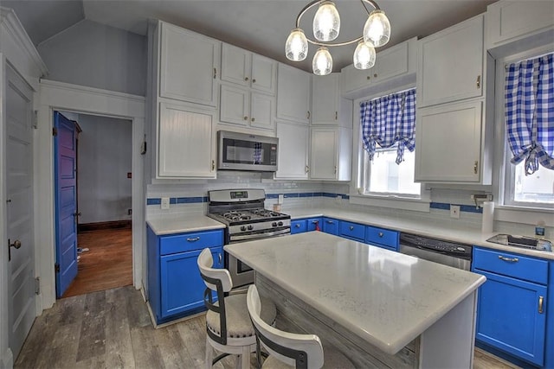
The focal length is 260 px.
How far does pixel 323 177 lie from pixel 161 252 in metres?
2.18

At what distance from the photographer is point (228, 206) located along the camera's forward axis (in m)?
3.14

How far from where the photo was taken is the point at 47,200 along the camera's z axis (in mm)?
2557

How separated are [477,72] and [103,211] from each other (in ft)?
23.4

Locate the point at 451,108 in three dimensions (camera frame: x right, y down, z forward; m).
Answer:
(1.59, -0.69, 2.38)

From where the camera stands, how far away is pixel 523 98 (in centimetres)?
221

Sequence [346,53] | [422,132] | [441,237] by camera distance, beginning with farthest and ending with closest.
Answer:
1. [346,53]
2. [422,132]
3. [441,237]

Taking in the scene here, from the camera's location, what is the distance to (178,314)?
2.40 m

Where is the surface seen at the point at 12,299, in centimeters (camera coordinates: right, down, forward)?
(-188, 82, 185)

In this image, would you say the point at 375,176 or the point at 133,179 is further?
the point at 375,176

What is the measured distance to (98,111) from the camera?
8.90 feet

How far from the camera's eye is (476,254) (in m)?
2.02

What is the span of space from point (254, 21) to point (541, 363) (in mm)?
3615

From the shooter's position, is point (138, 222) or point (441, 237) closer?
point (441, 237)

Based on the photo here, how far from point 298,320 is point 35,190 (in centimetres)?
270

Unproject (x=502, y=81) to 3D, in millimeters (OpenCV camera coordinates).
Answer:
(2000, -913, 2318)

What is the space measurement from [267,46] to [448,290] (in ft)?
10.2

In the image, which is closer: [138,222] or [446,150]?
[446,150]

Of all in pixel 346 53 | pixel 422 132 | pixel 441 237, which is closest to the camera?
pixel 441 237

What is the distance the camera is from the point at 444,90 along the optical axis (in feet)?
7.93

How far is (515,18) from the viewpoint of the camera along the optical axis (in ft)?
6.64

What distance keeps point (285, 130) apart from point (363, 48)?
1.83 meters

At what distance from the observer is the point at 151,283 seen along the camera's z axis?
2598 mm
